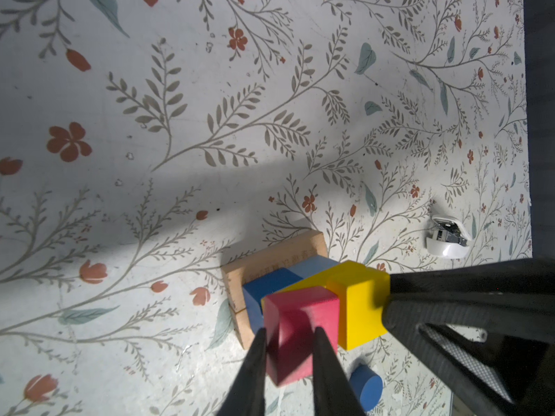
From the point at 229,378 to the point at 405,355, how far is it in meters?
0.201

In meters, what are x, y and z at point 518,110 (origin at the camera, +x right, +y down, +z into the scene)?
(0.397, -0.150, 0.363)

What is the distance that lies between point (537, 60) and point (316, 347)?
2.001ft

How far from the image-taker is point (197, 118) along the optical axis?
0.143m

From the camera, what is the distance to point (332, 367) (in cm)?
7.1

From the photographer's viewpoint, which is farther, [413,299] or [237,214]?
[237,214]

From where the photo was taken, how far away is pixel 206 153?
0.146 meters

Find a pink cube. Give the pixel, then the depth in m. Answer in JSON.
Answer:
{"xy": [302, 310], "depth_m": 0.093}

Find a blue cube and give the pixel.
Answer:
[270, 287]

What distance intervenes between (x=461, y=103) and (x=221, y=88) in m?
0.302

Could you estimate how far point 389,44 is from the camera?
0.216 meters

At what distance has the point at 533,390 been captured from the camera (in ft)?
0.285

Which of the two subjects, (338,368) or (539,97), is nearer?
(338,368)

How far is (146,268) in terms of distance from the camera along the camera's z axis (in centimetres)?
13.5

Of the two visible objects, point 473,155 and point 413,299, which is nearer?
point 413,299

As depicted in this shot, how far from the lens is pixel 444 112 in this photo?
0.264 meters

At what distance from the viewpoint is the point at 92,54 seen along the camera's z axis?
0.392 feet

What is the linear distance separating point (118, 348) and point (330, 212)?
0.522 feet

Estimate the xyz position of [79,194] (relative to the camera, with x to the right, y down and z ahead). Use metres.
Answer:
(-0.097, -0.006, 0.120)
